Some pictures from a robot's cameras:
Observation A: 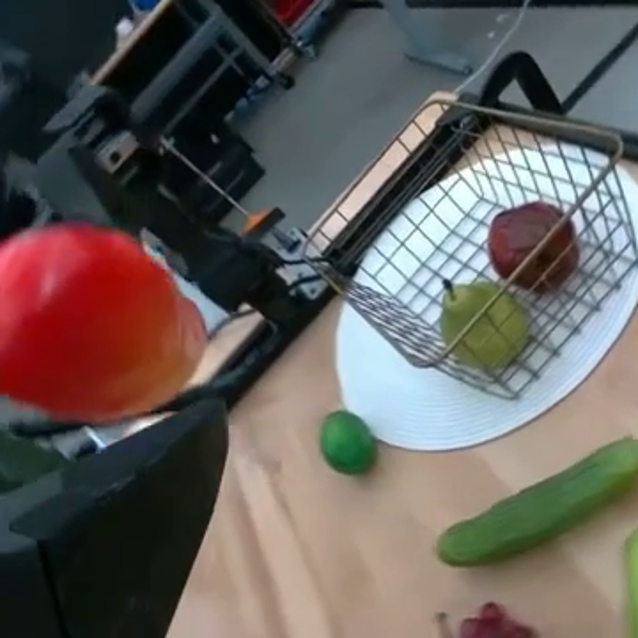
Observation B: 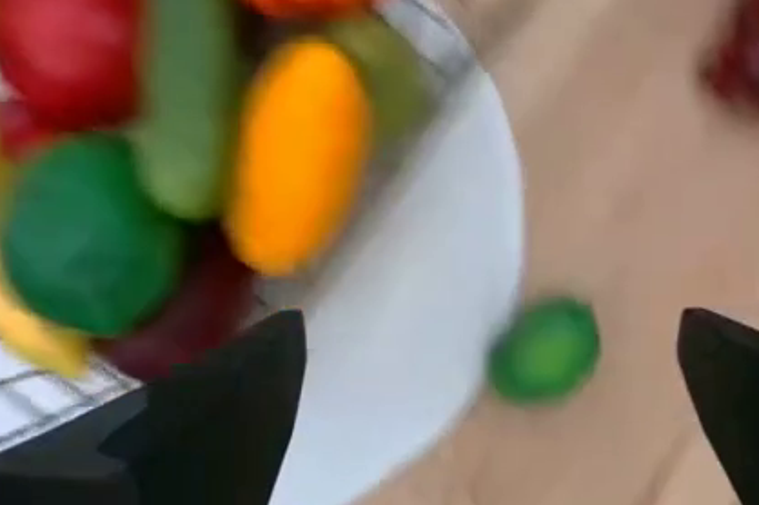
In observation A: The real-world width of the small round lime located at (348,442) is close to 0.066 meters.
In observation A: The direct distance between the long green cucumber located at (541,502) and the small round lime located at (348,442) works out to 0.202 meters.
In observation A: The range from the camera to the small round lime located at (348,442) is 0.538 meters.
